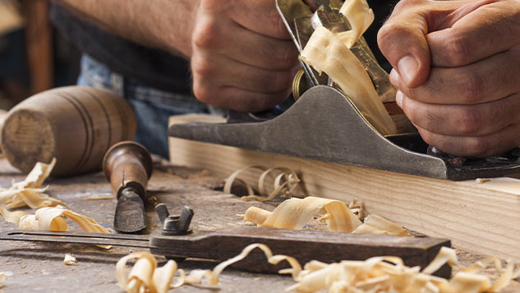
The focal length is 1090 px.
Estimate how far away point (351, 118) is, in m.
0.95
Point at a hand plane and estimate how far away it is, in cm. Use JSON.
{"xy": [331, 109], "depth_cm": 97.2}
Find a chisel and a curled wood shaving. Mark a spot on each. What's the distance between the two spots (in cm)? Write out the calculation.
Chisel: at (128, 183), depth ≈ 97.9 cm
Curled wood shaving: at (320, 206), depth ≈ 87.0 cm
Offset in the image plane ≈ 16.9 cm
Depth offset = 97.9 − 87.0 = 10.9 cm
Distance = √(offset in the image plane² + depth offset²) = √(16.9² + 10.9²) = 20.1 cm
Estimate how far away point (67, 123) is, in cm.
114.2
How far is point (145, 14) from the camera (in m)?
1.29
